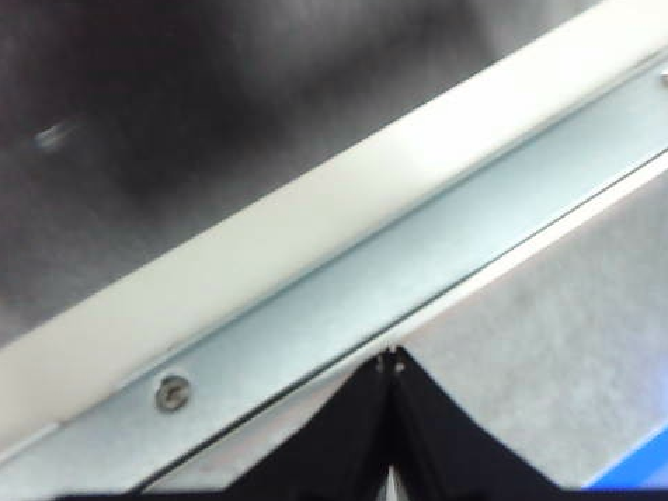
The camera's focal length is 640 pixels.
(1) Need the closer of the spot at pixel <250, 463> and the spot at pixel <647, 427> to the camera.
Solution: the spot at pixel <250, 463>
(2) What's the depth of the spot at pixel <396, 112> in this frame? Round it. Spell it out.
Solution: twenty-four centimetres
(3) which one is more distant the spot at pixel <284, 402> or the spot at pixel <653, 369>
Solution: the spot at pixel <653, 369>
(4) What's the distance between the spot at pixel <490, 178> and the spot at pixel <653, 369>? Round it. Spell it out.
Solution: ten centimetres
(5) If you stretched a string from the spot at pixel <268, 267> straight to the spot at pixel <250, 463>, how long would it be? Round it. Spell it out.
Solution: six centimetres
